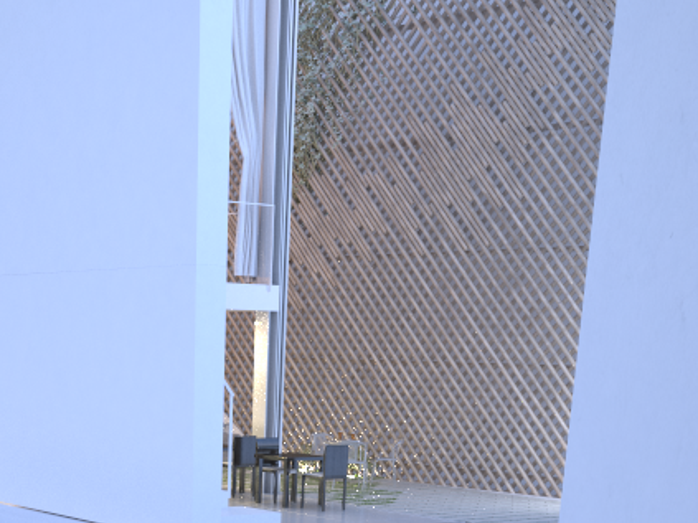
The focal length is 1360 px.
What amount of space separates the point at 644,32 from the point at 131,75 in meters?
5.33

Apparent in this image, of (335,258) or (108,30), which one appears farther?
(335,258)

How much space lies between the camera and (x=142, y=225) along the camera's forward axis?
7.86 meters

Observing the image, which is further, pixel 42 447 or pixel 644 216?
pixel 42 447

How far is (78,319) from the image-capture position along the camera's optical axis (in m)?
8.35

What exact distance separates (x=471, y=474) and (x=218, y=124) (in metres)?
4.44

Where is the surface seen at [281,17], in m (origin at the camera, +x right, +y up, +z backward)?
(-0.47, 1.45, -10.34)

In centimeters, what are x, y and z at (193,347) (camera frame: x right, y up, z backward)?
(-79, -39, -746)

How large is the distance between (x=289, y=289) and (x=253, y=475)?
2911mm

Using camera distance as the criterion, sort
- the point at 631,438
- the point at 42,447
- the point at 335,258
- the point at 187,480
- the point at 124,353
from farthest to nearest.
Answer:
the point at 335,258 → the point at 42,447 → the point at 124,353 → the point at 187,480 → the point at 631,438

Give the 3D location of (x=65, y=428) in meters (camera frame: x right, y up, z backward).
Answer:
(-1.68, -0.89, -8.45)

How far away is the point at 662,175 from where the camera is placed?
2873 mm

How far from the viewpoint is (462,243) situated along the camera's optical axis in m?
11.3

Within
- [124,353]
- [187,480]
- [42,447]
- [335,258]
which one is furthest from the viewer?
[335,258]

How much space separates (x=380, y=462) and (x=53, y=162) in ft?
13.9

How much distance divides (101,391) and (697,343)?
5770mm

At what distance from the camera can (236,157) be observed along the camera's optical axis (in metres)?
13.1

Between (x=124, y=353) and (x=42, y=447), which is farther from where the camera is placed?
(x=42, y=447)

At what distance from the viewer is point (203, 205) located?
7511 millimetres

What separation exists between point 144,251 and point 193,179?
55cm

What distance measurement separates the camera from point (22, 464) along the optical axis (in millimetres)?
8864

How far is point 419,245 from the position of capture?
11628 millimetres

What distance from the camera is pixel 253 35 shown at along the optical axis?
10.2 m
